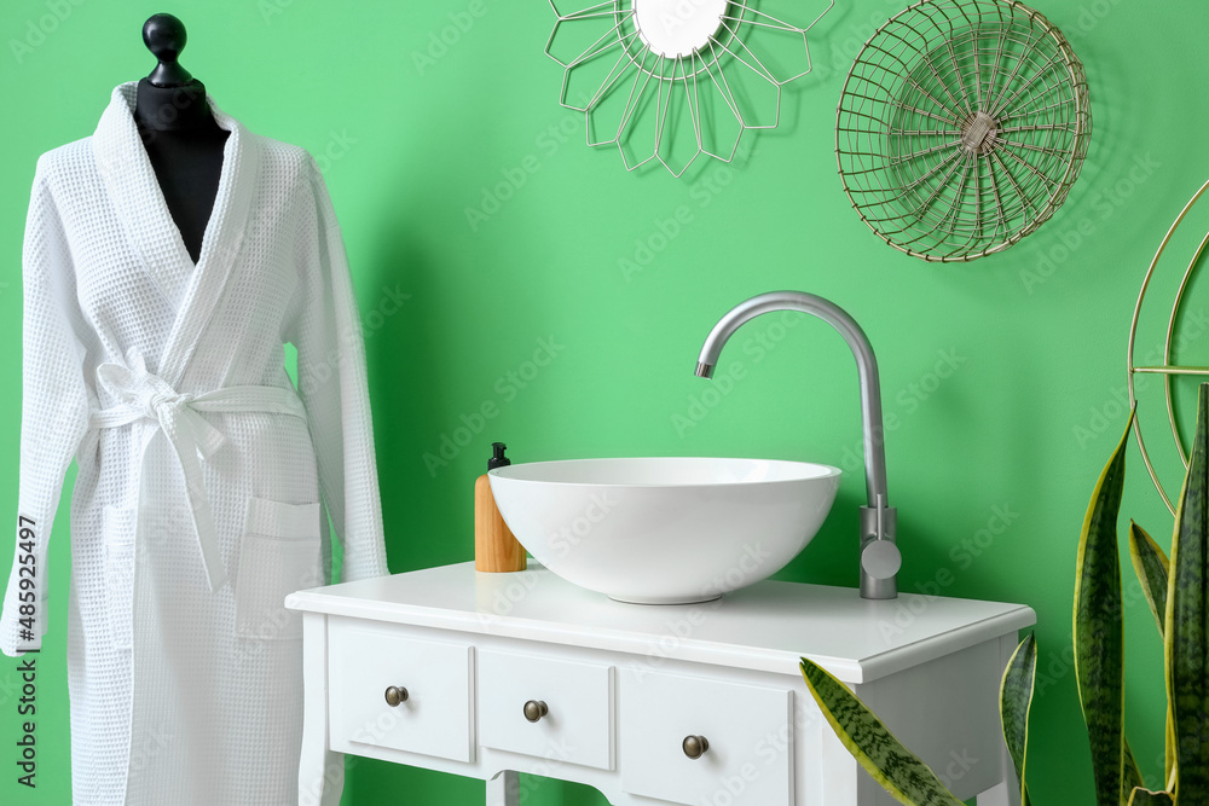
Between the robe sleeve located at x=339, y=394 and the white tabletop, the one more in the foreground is the white tabletop.
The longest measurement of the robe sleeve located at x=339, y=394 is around 57cm.
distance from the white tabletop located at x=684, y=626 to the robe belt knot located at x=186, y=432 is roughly 76cm
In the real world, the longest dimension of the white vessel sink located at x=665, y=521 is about 34cm.
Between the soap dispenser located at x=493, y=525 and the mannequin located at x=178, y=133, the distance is 68cm.
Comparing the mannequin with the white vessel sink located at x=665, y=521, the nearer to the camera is the white vessel sink.
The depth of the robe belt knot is 225cm.
